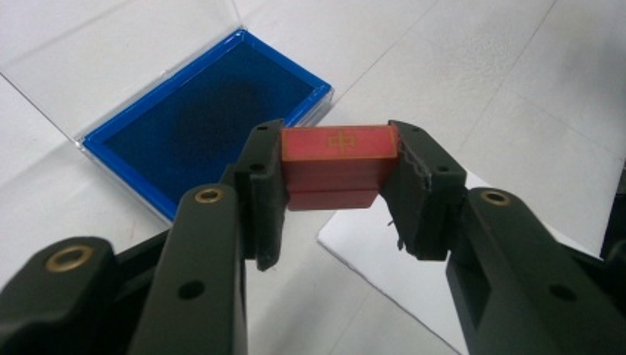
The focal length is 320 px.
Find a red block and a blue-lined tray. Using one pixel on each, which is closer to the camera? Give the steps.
Red block: pixel (340, 159), depth ≈ 8.1 cm
Blue-lined tray: pixel (169, 144), depth ≈ 18.5 cm
Compare the depths: 8.1 < 18.5
Closer to the camera: red block
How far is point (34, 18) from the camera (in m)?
0.232
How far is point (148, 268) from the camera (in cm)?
7.0
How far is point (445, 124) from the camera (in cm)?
23.8
